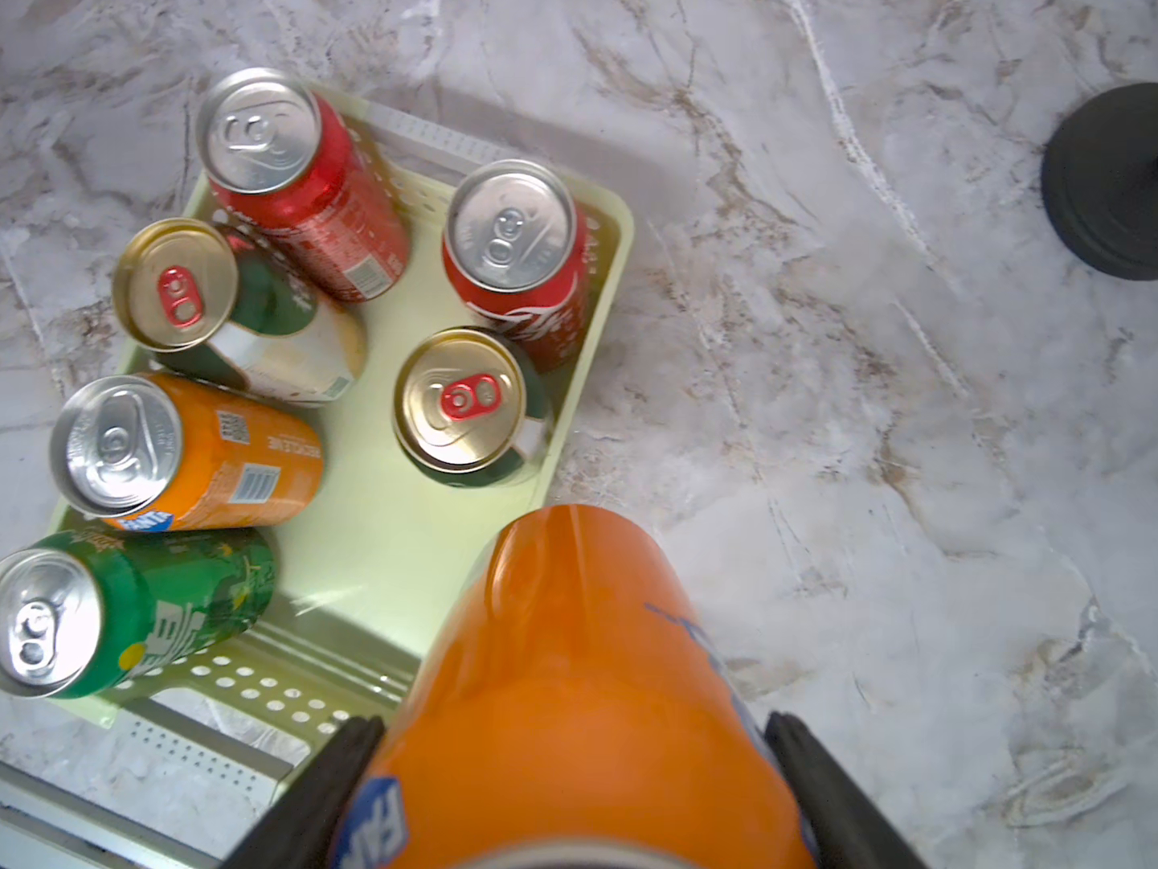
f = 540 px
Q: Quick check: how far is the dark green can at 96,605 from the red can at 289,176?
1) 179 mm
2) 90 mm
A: 1) 179 mm
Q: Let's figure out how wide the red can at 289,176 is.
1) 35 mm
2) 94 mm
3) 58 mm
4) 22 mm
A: 3) 58 mm
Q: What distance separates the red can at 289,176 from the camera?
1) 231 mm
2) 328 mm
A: 1) 231 mm
